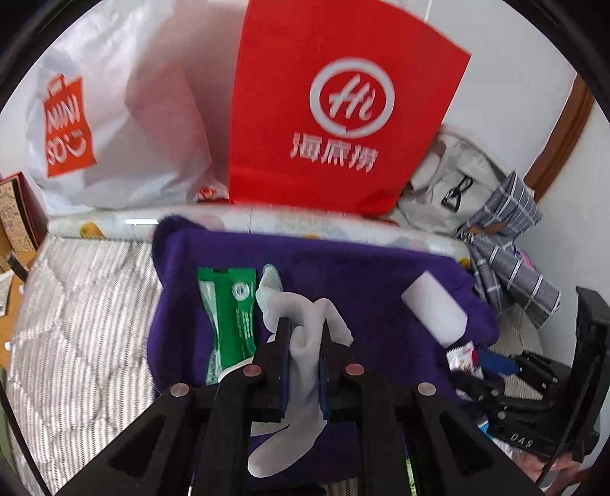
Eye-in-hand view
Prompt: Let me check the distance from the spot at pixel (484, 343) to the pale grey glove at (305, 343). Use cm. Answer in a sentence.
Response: My estimate is 24.4 cm.

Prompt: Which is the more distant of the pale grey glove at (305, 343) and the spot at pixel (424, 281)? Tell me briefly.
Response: Probably the spot at pixel (424, 281).

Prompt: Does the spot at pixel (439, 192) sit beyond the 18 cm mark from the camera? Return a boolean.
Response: true

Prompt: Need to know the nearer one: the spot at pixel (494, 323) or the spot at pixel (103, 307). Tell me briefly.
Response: the spot at pixel (103, 307)

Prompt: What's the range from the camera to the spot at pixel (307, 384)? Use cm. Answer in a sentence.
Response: Its depth is about 9.4 cm.

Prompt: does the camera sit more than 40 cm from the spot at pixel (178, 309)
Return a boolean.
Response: false

